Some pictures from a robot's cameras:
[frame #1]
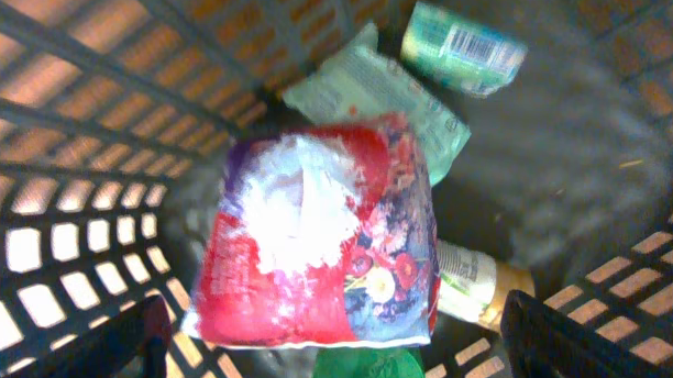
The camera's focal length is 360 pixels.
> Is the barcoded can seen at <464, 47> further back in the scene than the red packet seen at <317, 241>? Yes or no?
Yes
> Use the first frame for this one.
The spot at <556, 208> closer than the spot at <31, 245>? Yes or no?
No
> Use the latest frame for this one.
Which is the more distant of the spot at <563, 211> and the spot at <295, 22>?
spot at <563, 211>
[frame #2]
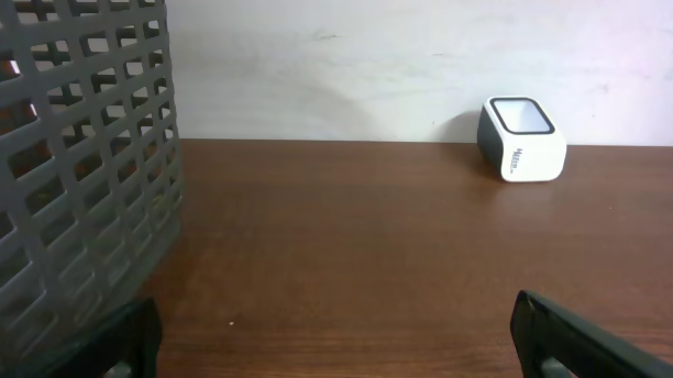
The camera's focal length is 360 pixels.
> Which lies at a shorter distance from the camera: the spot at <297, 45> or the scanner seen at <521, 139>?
scanner seen at <521, 139>
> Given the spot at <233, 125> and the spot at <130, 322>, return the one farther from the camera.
spot at <233, 125>
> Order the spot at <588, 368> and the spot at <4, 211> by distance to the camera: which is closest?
spot at <588, 368>
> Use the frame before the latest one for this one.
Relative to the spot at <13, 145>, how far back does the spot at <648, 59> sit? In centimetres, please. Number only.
6.9
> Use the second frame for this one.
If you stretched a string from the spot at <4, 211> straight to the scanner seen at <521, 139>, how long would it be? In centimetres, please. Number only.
51.8
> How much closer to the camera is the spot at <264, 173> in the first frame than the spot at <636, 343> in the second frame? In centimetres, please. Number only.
9.0
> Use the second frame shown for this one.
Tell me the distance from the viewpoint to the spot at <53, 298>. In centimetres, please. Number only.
20.3
